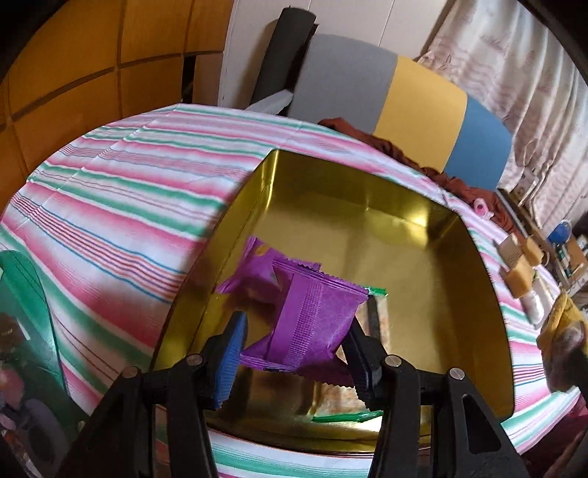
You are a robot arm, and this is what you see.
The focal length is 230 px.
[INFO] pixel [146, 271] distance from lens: 17.2 cm
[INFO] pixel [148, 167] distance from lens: 26.9 cm
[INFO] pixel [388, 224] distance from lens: 28.2 cm
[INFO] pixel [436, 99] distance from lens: 65.0 cm
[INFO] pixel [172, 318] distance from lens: 10.6 cm
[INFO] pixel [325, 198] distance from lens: 28.6 cm
